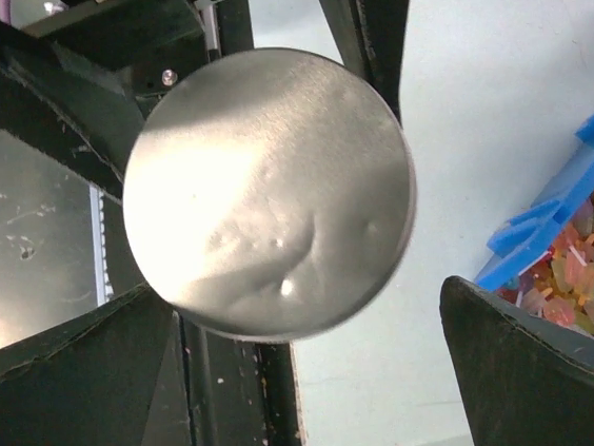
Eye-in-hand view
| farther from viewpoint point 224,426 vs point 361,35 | point 224,426 |
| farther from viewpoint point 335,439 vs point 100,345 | point 335,439 |
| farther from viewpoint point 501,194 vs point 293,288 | point 501,194 |
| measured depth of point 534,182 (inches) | 15.9 |
